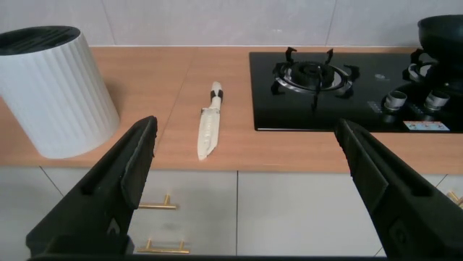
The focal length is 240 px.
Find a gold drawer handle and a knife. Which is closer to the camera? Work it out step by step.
Gold drawer handle: at (166, 206), depth ≈ 54.1 cm
Knife: at (207, 136), depth ≈ 43.3 cm
Depths: 43.3 < 54.1
Closer: knife
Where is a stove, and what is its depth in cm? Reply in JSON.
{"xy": [393, 91], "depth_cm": 56.4}
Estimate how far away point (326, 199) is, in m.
0.50
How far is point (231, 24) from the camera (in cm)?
82.4
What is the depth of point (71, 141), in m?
0.42
